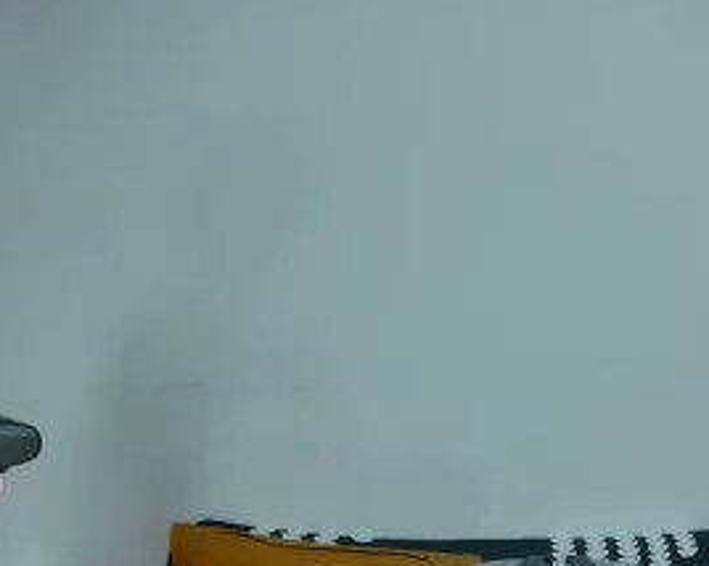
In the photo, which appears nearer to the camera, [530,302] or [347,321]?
[530,302]

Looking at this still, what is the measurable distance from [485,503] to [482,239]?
1.537 feet

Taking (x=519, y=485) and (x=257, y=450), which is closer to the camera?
(x=519, y=485)

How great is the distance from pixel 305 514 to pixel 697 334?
2.653 feet

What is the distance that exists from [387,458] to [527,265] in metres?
0.41

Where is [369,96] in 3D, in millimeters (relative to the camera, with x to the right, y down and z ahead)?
(8, -323, 720)

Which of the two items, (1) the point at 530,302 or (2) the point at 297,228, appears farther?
(2) the point at 297,228

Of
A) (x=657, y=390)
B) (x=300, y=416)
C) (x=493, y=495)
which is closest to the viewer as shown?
(x=657, y=390)

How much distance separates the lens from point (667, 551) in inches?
18.11

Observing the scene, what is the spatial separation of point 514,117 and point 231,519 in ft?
3.01

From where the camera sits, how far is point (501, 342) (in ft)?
2.05

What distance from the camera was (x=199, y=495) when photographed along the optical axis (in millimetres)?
801

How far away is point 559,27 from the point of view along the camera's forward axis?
0.62m

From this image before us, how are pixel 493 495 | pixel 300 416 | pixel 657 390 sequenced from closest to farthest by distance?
pixel 657 390, pixel 493 495, pixel 300 416

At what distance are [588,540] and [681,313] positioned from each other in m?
0.47

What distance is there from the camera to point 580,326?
583 millimetres

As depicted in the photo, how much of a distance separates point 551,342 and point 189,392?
68.1 cm

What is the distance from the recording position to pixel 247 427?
766mm

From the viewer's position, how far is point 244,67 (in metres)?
0.80

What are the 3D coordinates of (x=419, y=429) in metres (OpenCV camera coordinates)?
(0.098, 0.249, 0.663)

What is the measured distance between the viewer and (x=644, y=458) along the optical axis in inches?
20.74

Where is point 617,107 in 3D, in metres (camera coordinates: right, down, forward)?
(0.417, -0.334, 0.581)

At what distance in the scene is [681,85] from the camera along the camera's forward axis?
543mm
